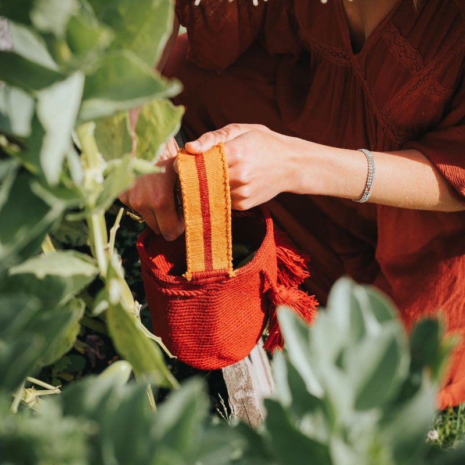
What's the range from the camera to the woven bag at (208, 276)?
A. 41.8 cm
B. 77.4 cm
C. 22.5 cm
B
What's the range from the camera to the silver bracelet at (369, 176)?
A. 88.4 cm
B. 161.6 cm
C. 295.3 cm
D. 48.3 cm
A
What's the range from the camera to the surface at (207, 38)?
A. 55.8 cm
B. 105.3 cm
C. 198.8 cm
B
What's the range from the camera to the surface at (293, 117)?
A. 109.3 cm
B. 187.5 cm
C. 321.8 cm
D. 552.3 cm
A
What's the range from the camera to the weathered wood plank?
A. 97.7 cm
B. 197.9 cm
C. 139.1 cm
A
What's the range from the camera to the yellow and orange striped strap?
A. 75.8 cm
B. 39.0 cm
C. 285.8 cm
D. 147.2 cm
A
